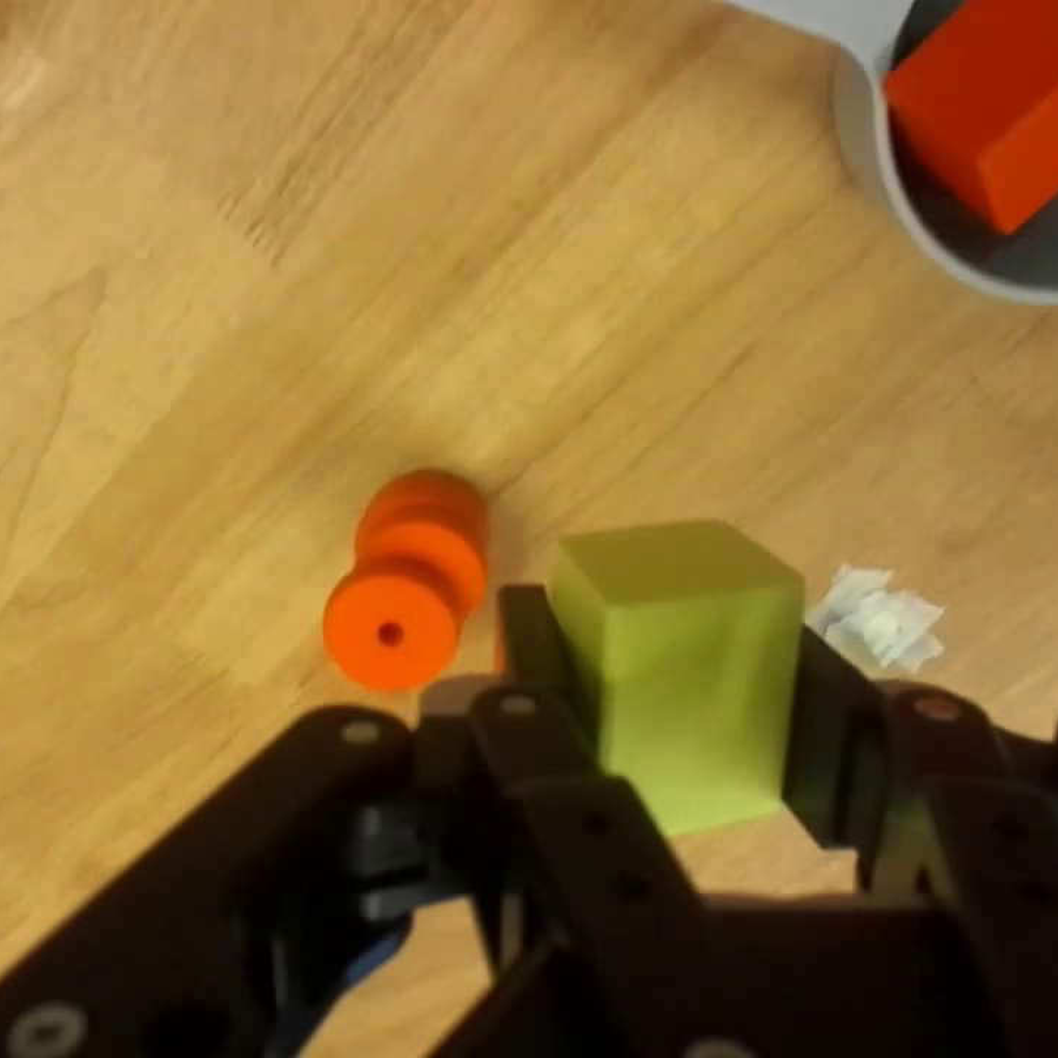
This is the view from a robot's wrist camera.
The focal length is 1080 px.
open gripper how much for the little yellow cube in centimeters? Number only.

3

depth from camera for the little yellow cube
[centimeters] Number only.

14

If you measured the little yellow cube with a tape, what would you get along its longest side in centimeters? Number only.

4

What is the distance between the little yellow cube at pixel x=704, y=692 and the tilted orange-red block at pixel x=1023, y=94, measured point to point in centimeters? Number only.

13

